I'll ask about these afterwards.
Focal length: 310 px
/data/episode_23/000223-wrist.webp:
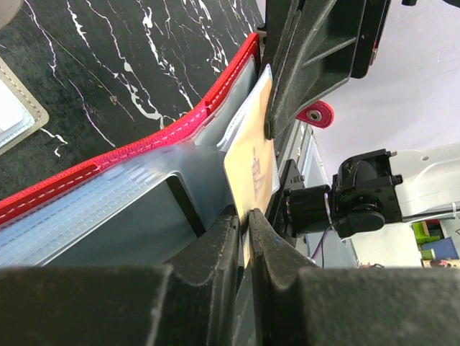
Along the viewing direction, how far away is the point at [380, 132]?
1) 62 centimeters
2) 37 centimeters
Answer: 1) 62 centimeters
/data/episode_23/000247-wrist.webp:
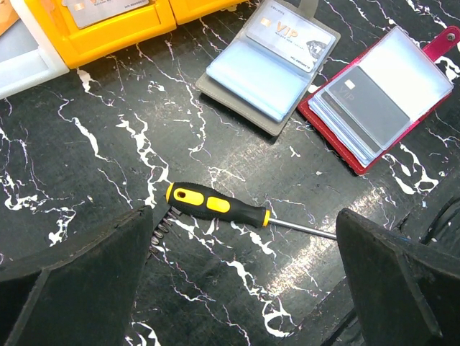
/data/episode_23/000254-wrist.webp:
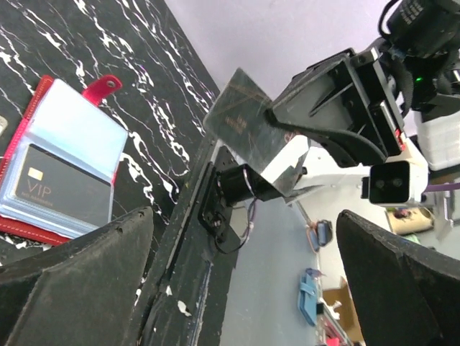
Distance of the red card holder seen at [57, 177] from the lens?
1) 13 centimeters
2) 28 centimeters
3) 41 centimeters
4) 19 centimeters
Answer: 2) 28 centimeters
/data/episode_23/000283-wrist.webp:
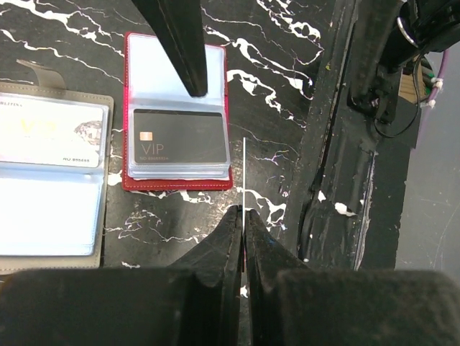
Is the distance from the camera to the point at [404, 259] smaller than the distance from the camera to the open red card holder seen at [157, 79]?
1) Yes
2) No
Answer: 2) No
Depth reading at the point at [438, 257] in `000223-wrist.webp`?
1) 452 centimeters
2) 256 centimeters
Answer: 2) 256 centimeters
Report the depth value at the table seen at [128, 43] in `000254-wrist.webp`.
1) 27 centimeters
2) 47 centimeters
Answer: 2) 47 centimeters
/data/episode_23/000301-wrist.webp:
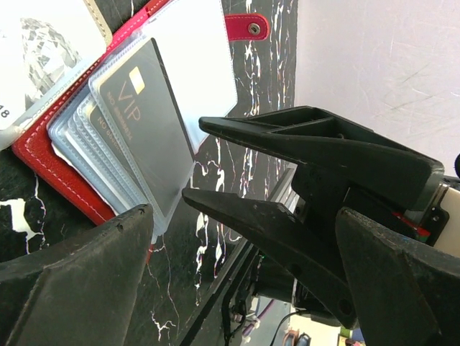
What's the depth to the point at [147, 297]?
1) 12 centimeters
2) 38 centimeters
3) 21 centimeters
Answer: 3) 21 centimeters
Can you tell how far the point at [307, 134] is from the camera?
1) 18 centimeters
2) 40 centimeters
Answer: 1) 18 centimeters
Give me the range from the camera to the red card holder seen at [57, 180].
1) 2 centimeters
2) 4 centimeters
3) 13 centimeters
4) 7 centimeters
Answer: 3) 13 centimeters
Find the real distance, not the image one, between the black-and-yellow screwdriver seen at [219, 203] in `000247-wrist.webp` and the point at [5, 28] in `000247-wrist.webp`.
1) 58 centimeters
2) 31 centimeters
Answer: 2) 31 centimeters
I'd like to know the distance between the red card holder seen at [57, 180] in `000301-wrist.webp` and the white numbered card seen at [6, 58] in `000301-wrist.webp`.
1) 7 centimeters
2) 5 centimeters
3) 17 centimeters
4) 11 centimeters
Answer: 2) 5 centimeters
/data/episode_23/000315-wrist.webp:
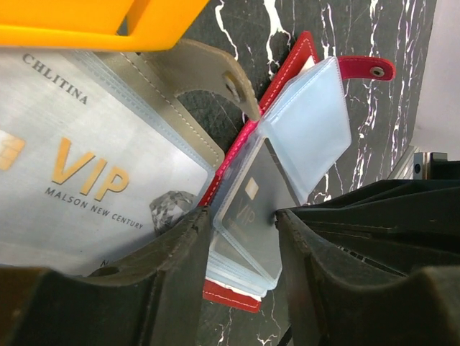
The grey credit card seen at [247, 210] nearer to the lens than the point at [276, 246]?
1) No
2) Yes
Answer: 2) Yes
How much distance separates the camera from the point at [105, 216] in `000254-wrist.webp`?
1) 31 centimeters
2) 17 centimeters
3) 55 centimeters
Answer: 1) 31 centimeters
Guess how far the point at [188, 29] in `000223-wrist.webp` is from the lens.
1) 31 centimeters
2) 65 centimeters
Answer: 1) 31 centimeters
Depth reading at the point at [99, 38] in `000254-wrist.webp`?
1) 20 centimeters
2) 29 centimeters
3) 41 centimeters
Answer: 3) 41 centimeters
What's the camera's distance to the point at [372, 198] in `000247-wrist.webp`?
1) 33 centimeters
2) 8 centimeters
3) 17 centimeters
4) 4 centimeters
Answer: 1) 33 centimeters
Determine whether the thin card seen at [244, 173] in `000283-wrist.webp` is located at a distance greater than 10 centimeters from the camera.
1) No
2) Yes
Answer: 2) Yes
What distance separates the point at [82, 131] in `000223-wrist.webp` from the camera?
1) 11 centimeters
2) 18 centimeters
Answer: 2) 18 centimeters
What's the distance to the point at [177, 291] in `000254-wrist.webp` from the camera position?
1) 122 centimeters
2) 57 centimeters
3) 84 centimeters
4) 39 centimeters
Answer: 4) 39 centimeters
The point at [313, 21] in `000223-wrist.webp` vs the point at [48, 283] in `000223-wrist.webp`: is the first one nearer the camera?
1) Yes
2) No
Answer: 2) No
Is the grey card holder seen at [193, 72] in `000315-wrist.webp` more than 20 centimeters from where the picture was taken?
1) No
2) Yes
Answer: 1) No
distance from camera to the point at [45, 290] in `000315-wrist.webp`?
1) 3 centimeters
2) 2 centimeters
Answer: 1) 3 centimeters
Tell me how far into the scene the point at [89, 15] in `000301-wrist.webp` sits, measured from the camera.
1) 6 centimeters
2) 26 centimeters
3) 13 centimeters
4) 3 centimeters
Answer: 3) 13 centimeters
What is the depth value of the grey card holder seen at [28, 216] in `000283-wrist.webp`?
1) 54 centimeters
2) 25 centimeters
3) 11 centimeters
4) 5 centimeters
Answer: 2) 25 centimeters
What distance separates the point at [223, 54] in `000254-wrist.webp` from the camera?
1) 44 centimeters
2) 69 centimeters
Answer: 2) 69 centimeters
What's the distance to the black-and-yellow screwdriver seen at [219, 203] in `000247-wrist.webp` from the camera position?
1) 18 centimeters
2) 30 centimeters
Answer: 2) 30 centimeters
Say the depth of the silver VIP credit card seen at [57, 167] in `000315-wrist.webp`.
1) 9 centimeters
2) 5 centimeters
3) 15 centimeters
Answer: 1) 9 centimeters
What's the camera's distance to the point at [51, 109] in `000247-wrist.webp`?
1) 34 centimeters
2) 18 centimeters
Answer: 1) 34 centimeters
